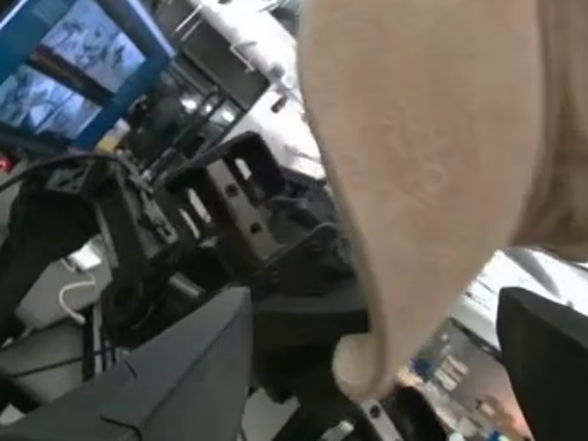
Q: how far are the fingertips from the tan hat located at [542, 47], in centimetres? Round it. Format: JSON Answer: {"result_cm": 9}
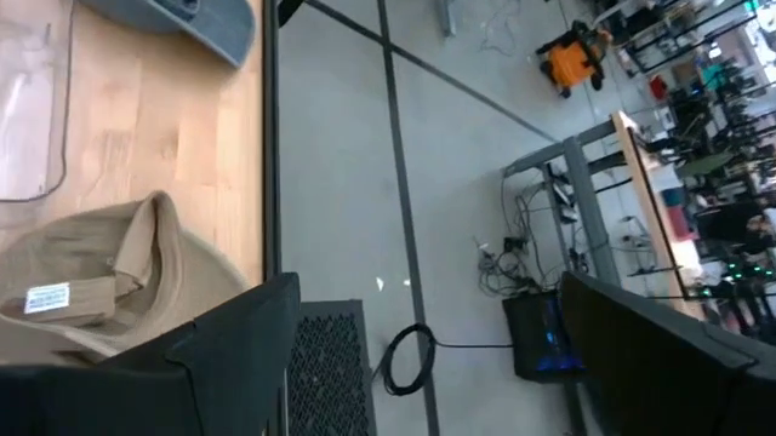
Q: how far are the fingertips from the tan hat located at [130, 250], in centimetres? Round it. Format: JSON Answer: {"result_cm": 39}
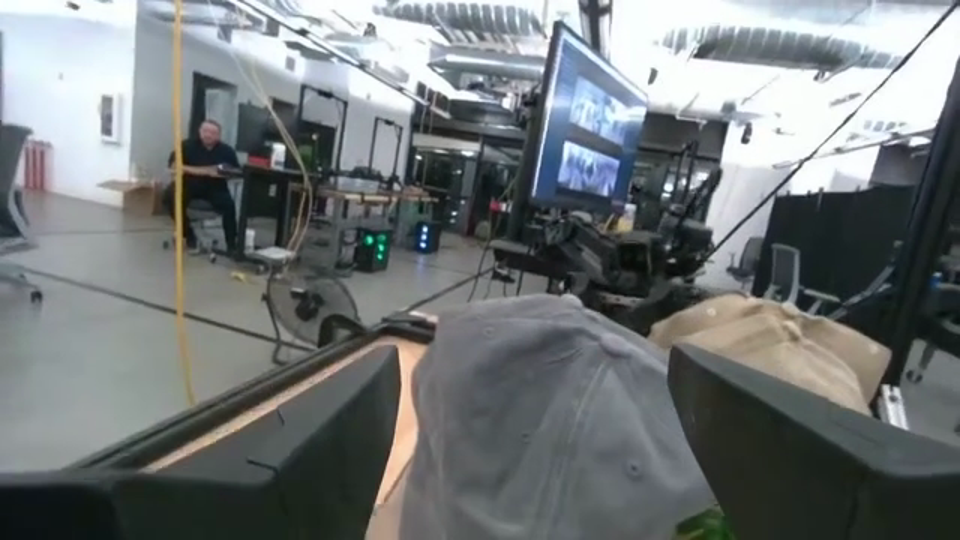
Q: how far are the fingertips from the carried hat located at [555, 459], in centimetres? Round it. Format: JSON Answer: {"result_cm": 14}
